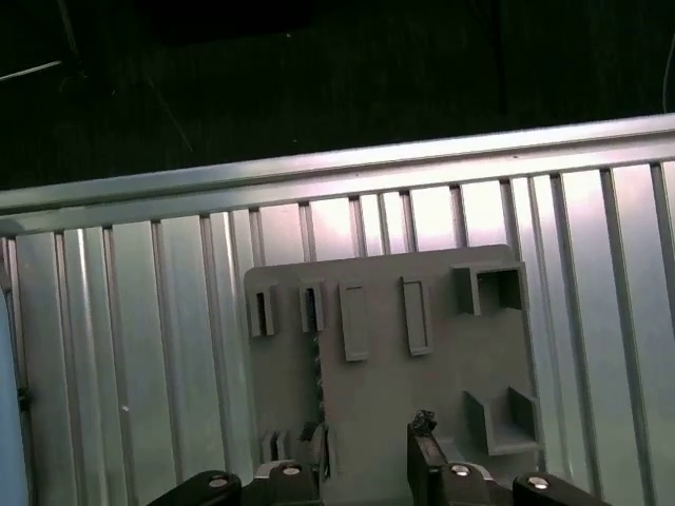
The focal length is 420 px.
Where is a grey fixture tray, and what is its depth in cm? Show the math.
Location: (364, 342)
Edges: (255, 392), (530, 366)
Apparent span = sqrt((530 - 255)**2 + (392 - 366)**2) = 276 px
Physical span ~ 21.1 cm
Distance = focal length * physical span / apparent span = 420 * 21.1 / 276 = 32.1 cm
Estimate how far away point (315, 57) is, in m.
1.14
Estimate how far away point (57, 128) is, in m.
1.15
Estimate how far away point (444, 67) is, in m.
1.13
